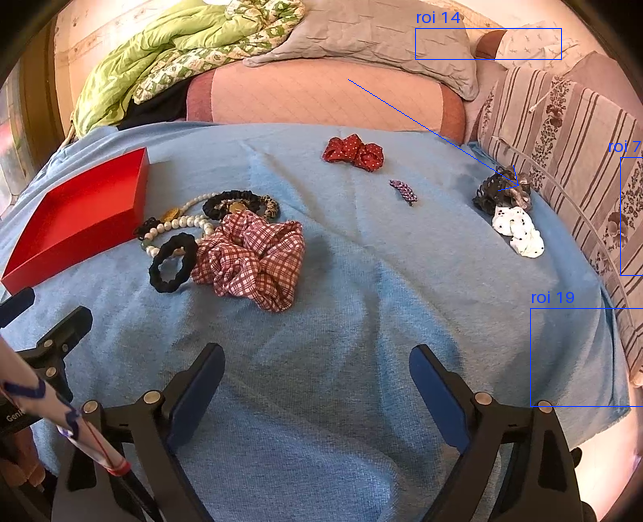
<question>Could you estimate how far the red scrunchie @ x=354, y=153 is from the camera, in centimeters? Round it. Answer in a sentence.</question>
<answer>The distance between the lens and the red scrunchie @ x=354, y=153 is 32 cm.</answer>
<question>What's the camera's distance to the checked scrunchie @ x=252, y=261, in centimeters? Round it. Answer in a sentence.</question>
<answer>The estimated depth of the checked scrunchie @ x=252, y=261 from the camera is 15 cm.</answer>
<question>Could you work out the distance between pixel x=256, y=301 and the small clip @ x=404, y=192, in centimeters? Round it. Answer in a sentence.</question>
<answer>Measured in 3D, the distance from pixel x=256, y=301 to the small clip @ x=404, y=192 is 24 cm.</answer>
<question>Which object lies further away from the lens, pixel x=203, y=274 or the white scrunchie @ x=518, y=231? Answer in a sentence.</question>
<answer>Ranking pixel x=203, y=274 and the white scrunchie @ x=518, y=231 by depth, the farther comes out as the white scrunchie @ x=518, y=231.</answer>
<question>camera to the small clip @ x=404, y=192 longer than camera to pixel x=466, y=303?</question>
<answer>Yes</answer>
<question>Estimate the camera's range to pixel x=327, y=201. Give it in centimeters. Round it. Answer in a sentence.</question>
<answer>The distance from the camera to pixel x=327, y=201 is 27 cm.</answer>
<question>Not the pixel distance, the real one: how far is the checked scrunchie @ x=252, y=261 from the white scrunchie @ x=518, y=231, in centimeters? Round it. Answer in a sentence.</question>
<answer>Measured in 3D, the distance from the checked scrunchie @ x=252, y=261 to the white scrunchie @ x=518, y=231 is 31 cm.</answer>
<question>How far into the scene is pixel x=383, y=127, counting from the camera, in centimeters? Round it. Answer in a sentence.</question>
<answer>The camera is separated from pixel x=383, y=127 by 55 cm.</answer>
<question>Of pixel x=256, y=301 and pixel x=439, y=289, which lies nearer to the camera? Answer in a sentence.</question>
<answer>Looking at pixel x=256, y=301 and pixel x=439, y=289, what sits nearer the lens is pixel x=256, y=301.</answer>
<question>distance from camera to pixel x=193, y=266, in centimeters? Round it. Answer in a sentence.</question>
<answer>Relative to the camera, pixel x=193, y=266 sits at a depth of 16 cm.</answer>
